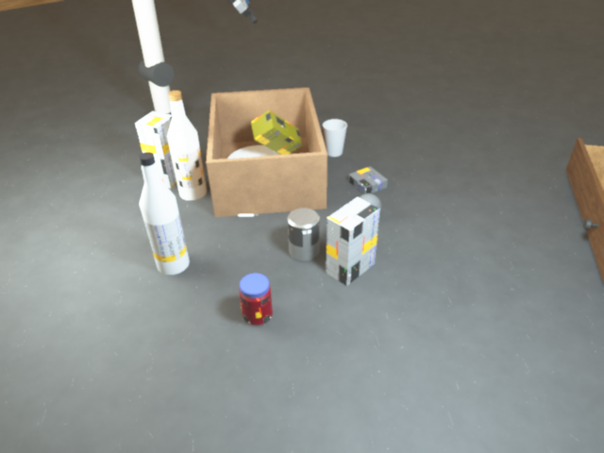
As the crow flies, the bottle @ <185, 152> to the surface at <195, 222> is 0.18 metres.
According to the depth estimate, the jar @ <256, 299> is 1.01 metres from the camera.
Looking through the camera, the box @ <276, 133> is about 1.43 metres away.
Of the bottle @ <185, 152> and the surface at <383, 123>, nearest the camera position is the bottle @ <185, 152>.
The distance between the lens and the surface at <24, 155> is 1.62 metres.
